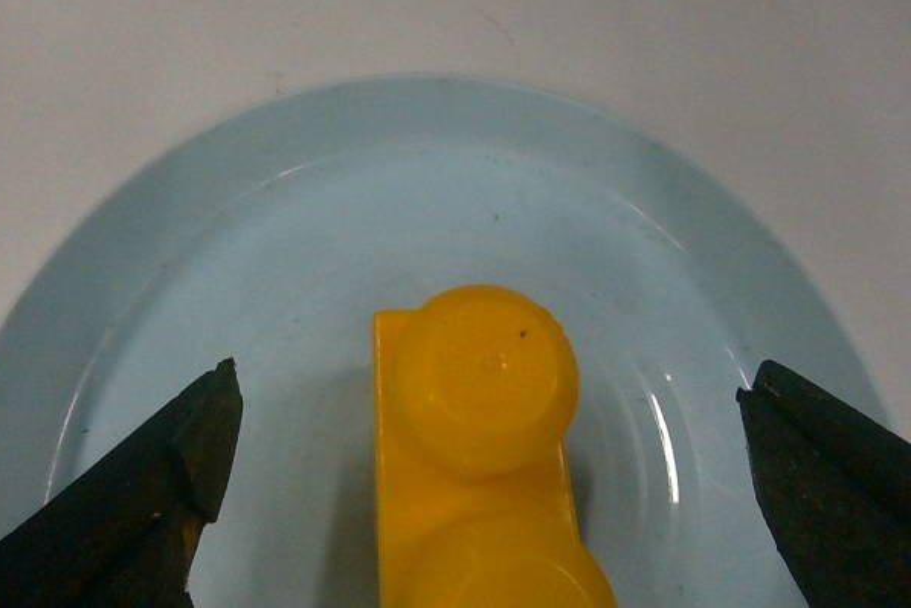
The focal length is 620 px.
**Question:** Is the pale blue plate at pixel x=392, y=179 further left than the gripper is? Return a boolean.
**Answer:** true

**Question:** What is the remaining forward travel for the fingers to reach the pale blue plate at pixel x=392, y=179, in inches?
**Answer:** About 2.9 in, forward only.

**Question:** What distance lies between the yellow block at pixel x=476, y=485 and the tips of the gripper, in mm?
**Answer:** 16 mm away.

